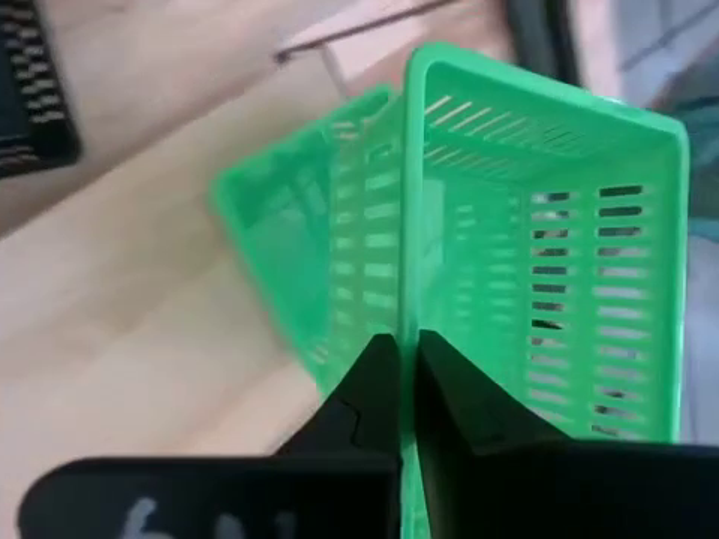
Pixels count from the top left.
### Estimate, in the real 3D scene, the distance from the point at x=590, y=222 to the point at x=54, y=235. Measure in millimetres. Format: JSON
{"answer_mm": 235}

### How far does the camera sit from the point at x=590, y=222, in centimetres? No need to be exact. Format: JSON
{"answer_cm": 19}

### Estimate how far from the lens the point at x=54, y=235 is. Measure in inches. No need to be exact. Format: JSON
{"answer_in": 9}

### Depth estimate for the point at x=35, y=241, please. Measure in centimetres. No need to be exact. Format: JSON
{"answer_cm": 22}

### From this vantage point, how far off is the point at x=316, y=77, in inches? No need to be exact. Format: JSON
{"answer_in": 12}

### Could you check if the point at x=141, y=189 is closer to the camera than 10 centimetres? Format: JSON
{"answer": false}

